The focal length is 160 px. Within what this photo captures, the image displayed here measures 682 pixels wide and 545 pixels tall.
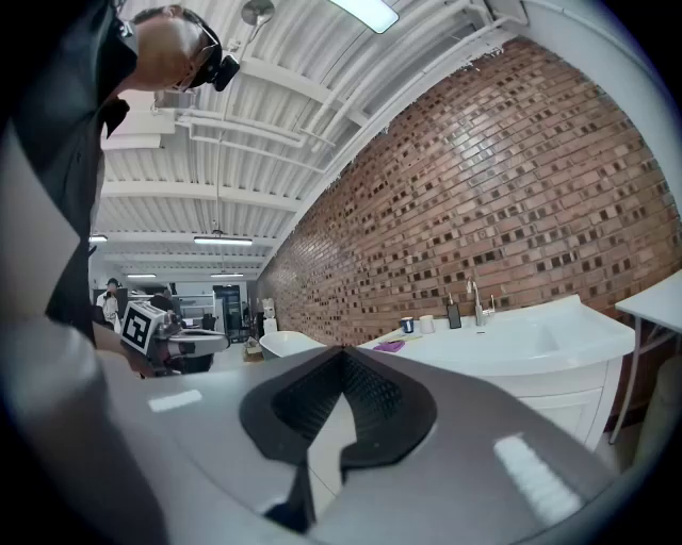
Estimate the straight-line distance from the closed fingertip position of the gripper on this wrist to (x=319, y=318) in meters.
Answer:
2.074

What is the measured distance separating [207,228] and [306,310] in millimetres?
2631

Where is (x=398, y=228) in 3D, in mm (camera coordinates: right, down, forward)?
(390, -304, 1123)

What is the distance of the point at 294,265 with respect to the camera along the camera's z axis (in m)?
2.777

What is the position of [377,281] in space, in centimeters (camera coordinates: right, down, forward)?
(26.9, 9.4, 128.4)

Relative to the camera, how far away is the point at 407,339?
2.663ft

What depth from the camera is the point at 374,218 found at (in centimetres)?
130.2

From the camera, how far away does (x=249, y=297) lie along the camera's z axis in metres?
3.538

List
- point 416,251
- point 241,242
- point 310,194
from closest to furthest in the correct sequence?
point 416,251 < point 310,194 < point 241,242

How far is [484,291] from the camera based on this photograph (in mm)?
684

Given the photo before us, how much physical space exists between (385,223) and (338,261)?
68.8cm

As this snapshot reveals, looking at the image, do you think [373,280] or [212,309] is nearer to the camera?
[373,280]

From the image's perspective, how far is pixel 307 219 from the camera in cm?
235.2

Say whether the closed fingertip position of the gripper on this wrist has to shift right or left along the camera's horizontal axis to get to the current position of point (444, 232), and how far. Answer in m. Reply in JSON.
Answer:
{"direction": "right", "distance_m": 0.602}

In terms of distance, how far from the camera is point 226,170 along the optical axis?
169.9cm

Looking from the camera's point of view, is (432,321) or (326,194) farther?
(326,194)

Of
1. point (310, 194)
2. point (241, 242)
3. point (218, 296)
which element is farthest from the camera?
point (218, 296)

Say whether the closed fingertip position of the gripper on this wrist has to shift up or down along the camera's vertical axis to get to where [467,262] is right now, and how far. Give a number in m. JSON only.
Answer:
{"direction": "up", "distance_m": 0.094}

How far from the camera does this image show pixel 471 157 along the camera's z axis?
67.2cm

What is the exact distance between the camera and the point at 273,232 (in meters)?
3.460

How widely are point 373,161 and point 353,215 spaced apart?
540mm

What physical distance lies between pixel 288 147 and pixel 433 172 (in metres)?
1.706

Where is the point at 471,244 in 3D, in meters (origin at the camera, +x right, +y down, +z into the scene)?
(0.687, -0.139, 0.736)

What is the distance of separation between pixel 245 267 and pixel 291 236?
5.782ft

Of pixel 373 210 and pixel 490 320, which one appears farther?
pixel 373 210

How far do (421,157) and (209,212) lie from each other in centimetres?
321.4

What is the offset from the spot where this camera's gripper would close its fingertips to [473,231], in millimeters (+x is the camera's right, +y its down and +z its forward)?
(704, -261, 617)
